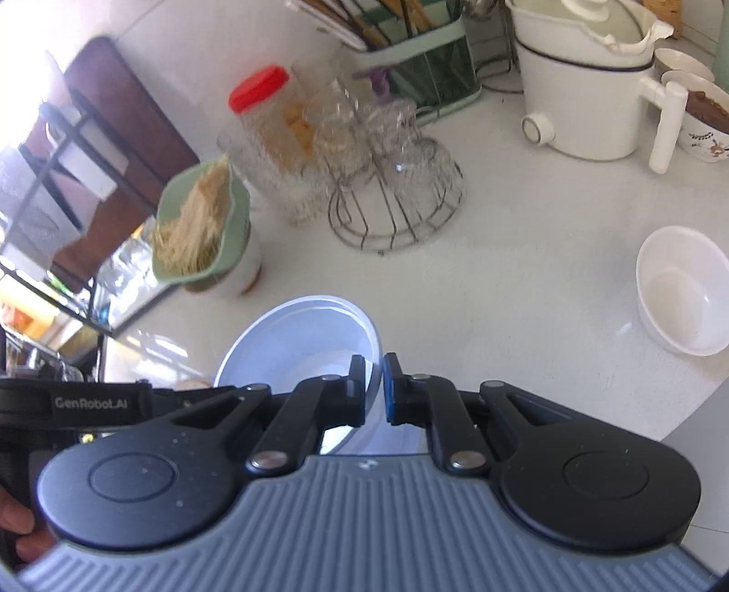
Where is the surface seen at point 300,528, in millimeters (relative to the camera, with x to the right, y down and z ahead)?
(-10, 37, 39)

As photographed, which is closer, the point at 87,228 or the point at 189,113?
the point at 87,228

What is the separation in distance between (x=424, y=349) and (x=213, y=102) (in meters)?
0.460

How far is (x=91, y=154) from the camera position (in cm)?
27.8

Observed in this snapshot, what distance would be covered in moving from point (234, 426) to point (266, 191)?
0.363 meters

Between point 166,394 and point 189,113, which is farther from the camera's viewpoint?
point 189,113

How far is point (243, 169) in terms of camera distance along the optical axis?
354mm

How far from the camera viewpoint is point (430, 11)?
0.347 metres

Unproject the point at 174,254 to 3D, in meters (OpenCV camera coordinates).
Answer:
(-0.228, -0.028, 0.347)

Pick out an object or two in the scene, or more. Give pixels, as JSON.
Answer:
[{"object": "small white bowl", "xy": [684, 291]}]

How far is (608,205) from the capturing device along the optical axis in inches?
11.46

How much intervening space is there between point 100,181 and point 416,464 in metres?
0.462

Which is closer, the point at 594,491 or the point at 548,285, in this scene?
the point at 594,491

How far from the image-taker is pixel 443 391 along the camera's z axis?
8.9cm

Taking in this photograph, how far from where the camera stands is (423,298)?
12.64 inches

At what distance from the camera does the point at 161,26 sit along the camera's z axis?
0.305 metres

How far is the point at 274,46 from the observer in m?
0.392

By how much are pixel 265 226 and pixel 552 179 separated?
38.6cm
